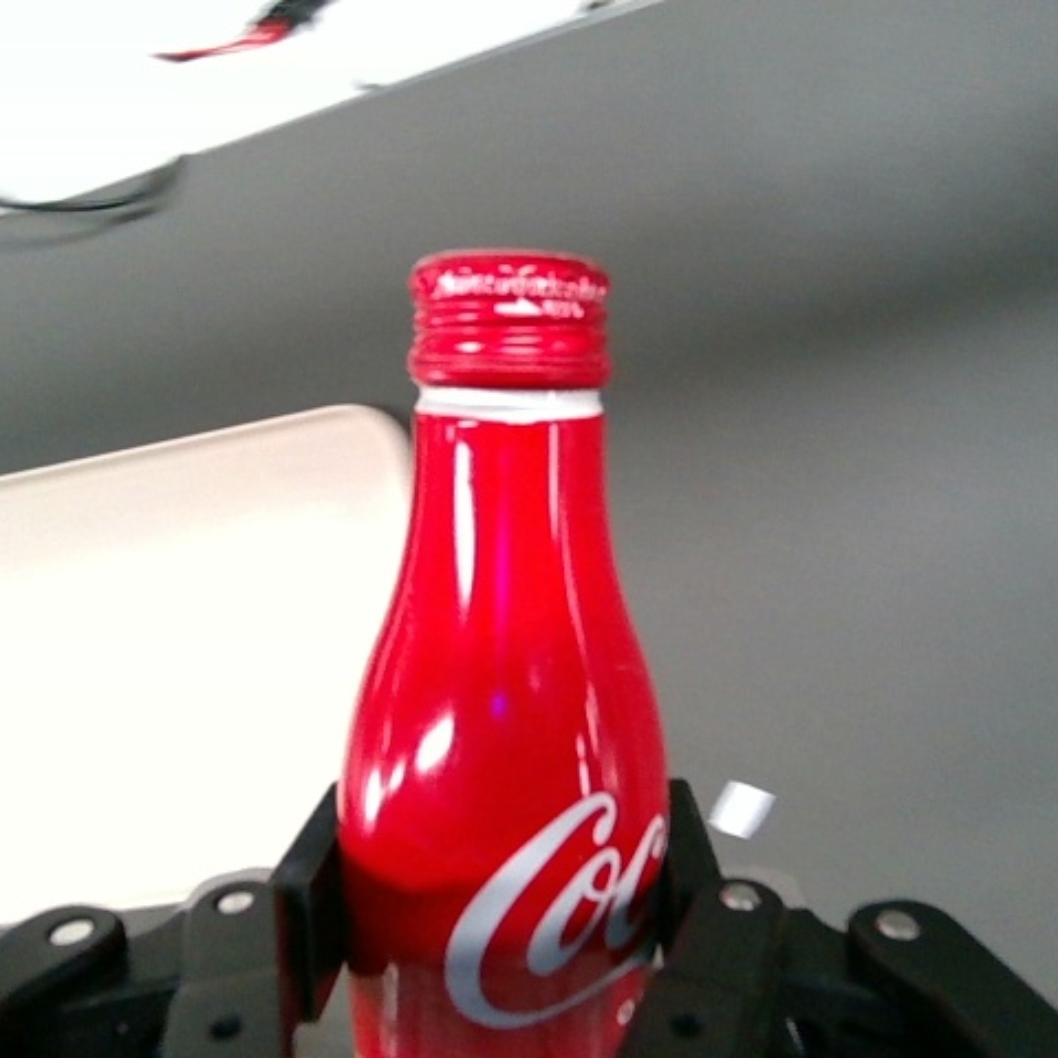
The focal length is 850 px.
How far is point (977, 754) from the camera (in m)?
0.447
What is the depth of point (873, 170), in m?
0.437
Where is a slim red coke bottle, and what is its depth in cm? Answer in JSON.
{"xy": [501, 803], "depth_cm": 10.6}
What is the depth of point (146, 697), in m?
0.503
